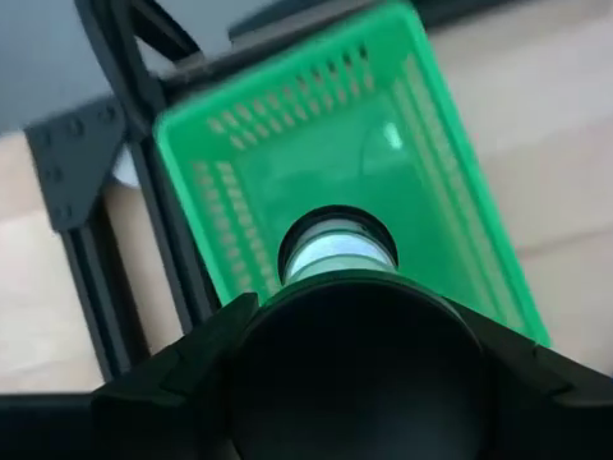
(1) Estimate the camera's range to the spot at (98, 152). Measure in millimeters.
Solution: 207 mm
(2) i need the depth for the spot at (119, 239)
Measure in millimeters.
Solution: 233 mm
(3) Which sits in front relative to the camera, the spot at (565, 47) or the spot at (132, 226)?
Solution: the spot at (565, 47)
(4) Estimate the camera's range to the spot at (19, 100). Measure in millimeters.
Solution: 1154 mm
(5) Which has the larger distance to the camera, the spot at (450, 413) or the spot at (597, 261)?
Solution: the spot at (597, 261)
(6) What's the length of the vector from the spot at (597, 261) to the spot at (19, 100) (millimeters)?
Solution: 1405 mm
